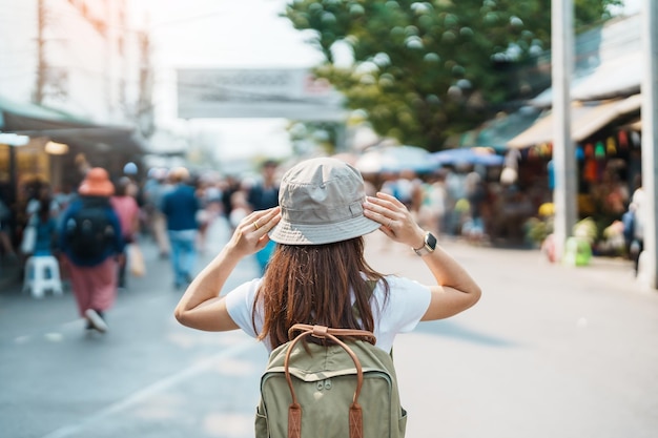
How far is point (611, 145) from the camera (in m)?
15.887
